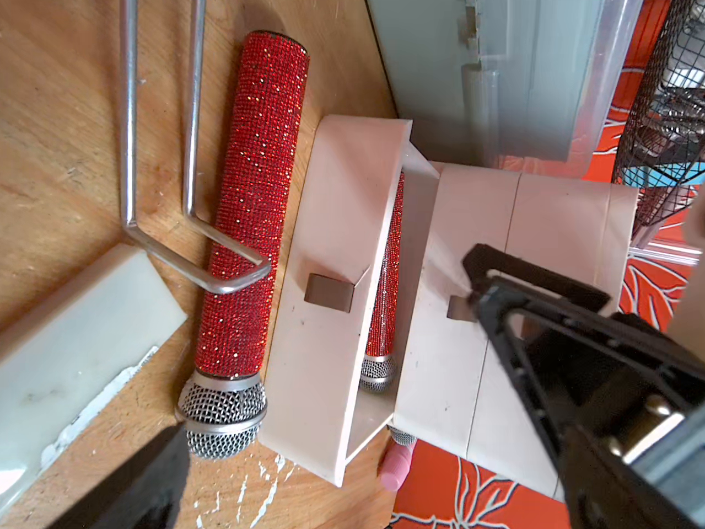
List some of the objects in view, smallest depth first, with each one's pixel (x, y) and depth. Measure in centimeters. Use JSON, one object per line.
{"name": "red glitter microphone", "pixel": [222, 406], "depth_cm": 20.6}
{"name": "red glitter microphone", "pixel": [378, 371], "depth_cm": 38.8}
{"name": "pink microphone", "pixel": [394, 468], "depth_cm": 63.3}

